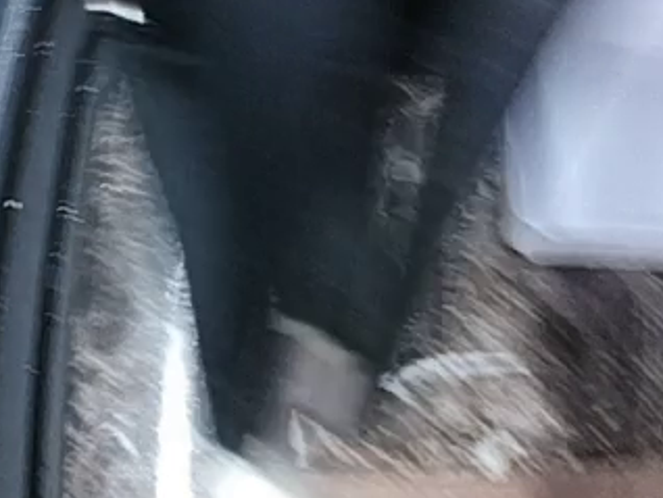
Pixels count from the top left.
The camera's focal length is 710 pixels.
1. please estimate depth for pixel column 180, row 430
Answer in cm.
27 cm
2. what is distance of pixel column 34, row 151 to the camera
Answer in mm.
313 mm
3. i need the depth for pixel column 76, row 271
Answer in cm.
29 cm
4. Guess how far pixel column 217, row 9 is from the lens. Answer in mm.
68 mm
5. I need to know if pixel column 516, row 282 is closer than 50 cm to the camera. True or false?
True
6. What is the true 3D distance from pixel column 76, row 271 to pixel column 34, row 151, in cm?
7 cm
